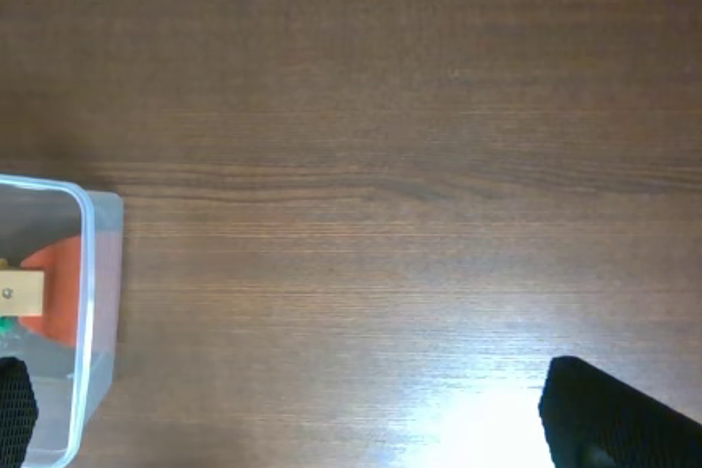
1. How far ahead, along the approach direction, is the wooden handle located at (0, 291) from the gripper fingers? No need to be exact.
Approx. 25 centimeters.
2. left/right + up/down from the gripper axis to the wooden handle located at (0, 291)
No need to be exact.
21 centimeters left, 16 centimeters down.
